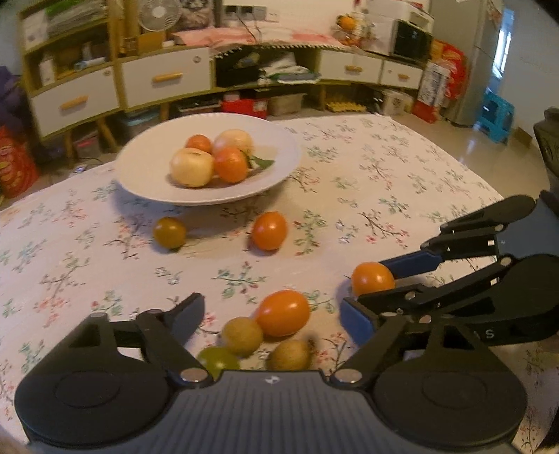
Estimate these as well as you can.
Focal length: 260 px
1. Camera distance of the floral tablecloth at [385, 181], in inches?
12.6
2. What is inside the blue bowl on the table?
The bowl is white, not blue, and it holds several round fruit- or vegetable-like items.
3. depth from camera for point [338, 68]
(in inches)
46.3
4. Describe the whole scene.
A table with a floral cover has a bowl of round produce on it, with more small orange, yellowish and green pieces lying loose nearby. Black gripper jaws reach in from the bottom, and another black robotic gripper on the right is by an orange piece. Behind the table is a cluttered room with white-fronted drawers and assorted items.
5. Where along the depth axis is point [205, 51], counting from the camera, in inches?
33.2
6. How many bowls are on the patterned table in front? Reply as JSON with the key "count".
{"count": 1}
